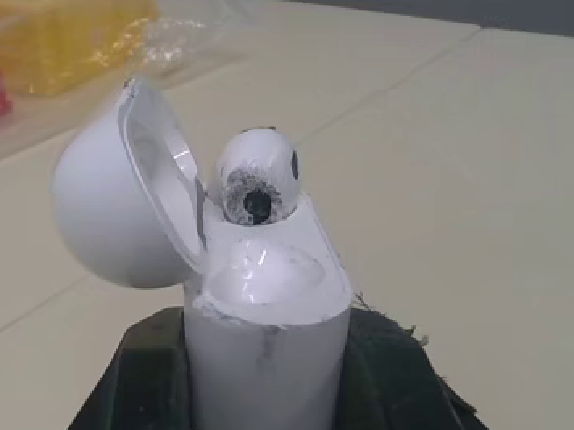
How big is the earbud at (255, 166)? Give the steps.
True span ~ 1.2 cm
Opposite edges: (255, 129), (255, 224)
Span in pixels = 224 - 129 = 95 px
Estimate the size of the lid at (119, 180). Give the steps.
True span ~ 2.1 cm
Opposite edges: (93, 123), (168, 285)
Span in pixels = sqrt((168 - 93)**2 + (285 - 123)**2) = 179 px
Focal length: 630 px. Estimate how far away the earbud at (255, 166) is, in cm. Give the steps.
Depth = focal length * true span / span in pixels = 630 * 1.2 / 95 = 8.0 cm
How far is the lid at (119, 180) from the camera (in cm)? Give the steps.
Depth = focal length * true span / span in pixels = 630 * 2.1 / 179 = 7.4 cm
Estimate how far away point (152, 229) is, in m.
0.070
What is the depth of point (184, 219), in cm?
7.5
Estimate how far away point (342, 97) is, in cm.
48.8
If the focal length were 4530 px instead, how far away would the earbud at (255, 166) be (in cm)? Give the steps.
Depth = focal length * true span / span in pixels = 4530 * 1.2 / 95 = 57.2 cm
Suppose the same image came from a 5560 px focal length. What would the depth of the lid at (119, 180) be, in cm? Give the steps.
Depth = focal length * true span / span in pixels = 5560 * 2.1 / 179 = 65.2 cm
